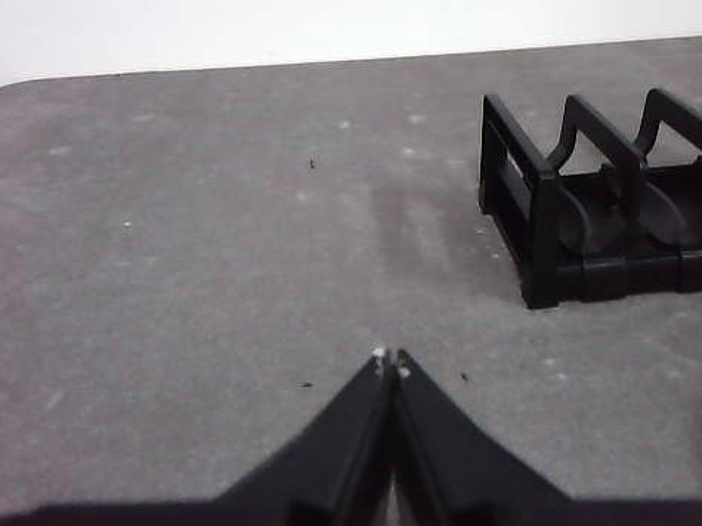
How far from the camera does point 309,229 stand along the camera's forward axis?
0.430 meters

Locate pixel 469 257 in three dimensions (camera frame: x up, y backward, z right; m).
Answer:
(0.003, -0.391, 0.070)

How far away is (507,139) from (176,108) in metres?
0.376

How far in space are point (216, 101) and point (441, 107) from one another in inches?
8.51

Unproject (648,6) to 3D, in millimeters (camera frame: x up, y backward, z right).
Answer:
(289, -732, 335)

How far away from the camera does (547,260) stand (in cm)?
33.2

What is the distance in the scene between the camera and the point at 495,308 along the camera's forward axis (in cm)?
34.9

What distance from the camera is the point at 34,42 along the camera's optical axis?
72.1 centimetres

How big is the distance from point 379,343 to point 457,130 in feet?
0.912

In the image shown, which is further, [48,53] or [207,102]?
[48,53]

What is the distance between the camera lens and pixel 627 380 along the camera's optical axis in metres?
0.299

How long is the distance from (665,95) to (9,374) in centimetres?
38.3

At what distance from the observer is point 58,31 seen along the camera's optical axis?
2.352ft

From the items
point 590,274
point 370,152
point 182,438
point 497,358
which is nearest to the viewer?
point 182,438

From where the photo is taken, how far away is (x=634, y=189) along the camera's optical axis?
1.066 feet

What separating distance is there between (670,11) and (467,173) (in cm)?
43.3

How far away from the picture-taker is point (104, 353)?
34.1 cm

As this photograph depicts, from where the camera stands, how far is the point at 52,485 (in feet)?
0.907

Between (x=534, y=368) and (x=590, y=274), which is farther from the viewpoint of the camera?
(x=590, y=274)

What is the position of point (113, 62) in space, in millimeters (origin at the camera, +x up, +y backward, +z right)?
(217, -736, -256)

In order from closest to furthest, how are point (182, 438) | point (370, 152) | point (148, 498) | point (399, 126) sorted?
point (148, 498) → point (182, 438) → point (370, 152) → point (399, 126)

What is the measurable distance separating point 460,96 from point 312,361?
38.1 cm

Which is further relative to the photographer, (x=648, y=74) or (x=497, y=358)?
(x=648, y=74)
